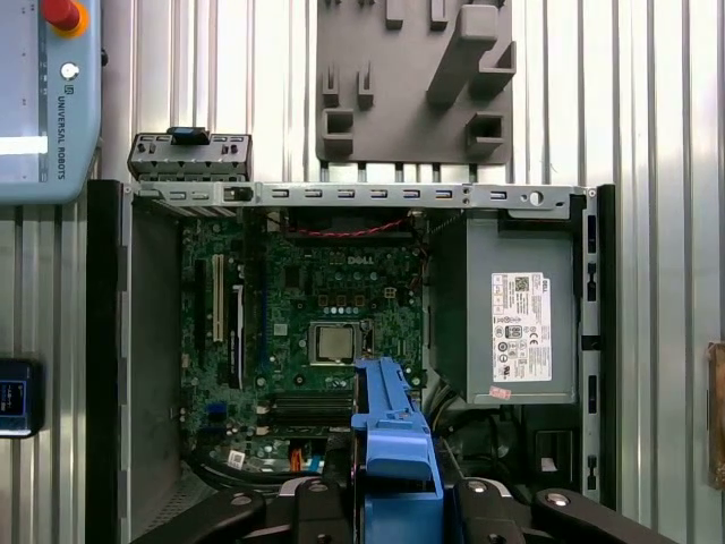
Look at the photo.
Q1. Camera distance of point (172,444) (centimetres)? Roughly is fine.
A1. Point (172,444) is at a depth of 43 cm.

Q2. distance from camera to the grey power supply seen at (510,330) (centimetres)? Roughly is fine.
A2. By my estimate, the grey power supply seen at (510,330) is 32 cm from the camera.

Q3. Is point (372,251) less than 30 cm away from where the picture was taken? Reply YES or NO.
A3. NO

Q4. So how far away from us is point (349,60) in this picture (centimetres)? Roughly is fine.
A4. Seen from the camera, point (349,60) lies at a depth of 47 cm.

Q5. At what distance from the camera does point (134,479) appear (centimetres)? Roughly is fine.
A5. From the lens, point (134,479) is about 31 cm away.

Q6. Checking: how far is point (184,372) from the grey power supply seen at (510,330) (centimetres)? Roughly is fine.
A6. The real-world distance between point (184,372) and the grey power supply seen at (510,330) is approximately 32 cm.

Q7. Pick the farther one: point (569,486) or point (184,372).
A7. In this photo, of point (569,486) and point (184,372), the more distant one is point (184,372).

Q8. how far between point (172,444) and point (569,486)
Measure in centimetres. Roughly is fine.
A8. The vector from point (172,444) to point (569,486) has a length of 35 cm.

